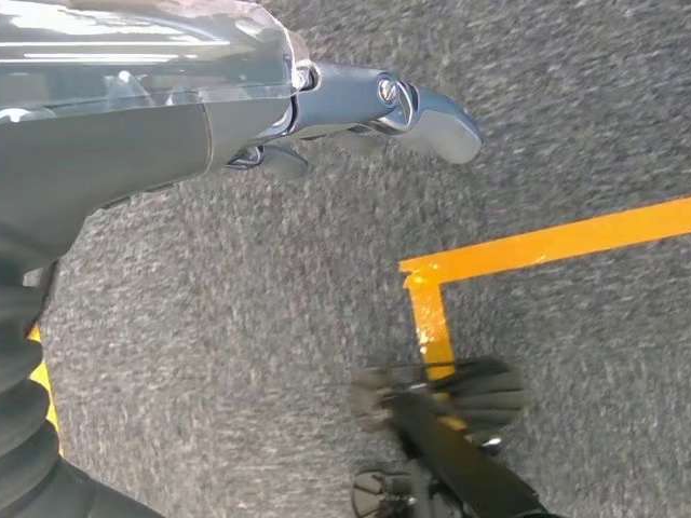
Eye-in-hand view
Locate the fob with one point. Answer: fob not found
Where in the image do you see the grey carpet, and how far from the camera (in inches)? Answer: [604, 86], 11 inches
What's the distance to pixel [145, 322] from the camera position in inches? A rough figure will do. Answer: 14
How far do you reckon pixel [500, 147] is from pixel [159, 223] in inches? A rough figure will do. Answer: 10
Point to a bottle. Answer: bottle not visible
